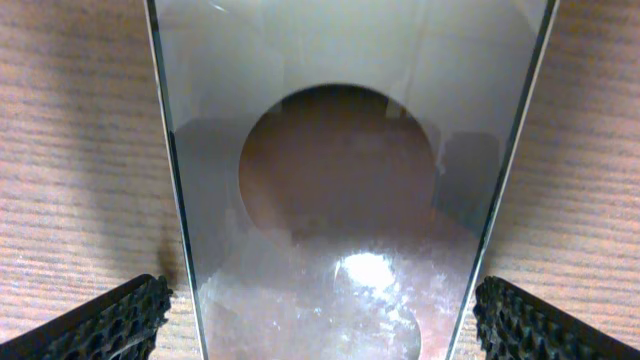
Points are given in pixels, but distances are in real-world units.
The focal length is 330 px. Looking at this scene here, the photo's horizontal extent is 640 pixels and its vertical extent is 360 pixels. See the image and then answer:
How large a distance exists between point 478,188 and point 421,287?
1.36 inches

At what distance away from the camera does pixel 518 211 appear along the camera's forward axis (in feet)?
0.294

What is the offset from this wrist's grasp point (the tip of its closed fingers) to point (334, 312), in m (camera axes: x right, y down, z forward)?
(0.005, 0.008, 0.006)

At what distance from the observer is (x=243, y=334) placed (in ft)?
0.346

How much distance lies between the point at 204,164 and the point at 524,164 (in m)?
0.083

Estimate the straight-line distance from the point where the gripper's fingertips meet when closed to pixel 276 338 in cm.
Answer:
2.5

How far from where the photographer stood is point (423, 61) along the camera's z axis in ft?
0.239

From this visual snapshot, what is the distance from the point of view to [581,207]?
8.9 centimetres

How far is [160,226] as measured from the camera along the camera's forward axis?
0.091m

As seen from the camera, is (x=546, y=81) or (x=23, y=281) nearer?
(x=546, y=81)

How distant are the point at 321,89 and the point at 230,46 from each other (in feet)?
0.073

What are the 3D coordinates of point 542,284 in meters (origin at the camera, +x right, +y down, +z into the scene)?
(0.069, 0.032, 0.100)

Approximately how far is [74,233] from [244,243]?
0.161 feet

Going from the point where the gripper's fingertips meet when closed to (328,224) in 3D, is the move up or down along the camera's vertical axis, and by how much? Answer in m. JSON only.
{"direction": "up", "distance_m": 0.022}

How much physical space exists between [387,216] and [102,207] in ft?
0.256

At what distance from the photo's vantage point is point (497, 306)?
0.087 metres

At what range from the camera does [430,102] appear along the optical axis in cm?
7.7

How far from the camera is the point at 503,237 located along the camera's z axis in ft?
0.305

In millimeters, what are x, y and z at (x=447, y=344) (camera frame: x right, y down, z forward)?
(42, 55, 108)

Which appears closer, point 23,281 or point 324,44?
point 324,44

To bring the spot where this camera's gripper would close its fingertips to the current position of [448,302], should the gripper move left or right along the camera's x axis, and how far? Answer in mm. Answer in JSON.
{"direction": "right", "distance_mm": 40}

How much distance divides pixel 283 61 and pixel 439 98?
0.122 ft

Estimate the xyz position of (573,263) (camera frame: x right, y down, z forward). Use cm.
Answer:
(7.6, 2.5, 9.7)

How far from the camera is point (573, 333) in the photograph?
6.3 cm
